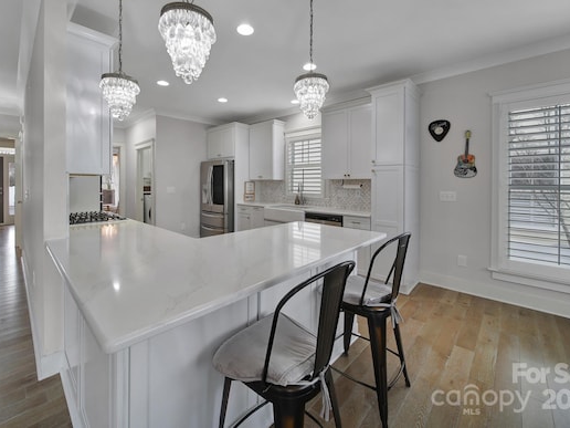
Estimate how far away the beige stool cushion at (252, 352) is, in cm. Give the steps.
Edge pixels: (216, 351), (315, 350)
Actual span ~ 36.9 cm
Span in pixels = sqrt((315 - 216)**2 + (351 - 350)**2) = 99 px
Focal length ~ 280 px
Depth = focal length * actual span / span in pixels = 280 * 36.9 / 99 = 104.4 cm
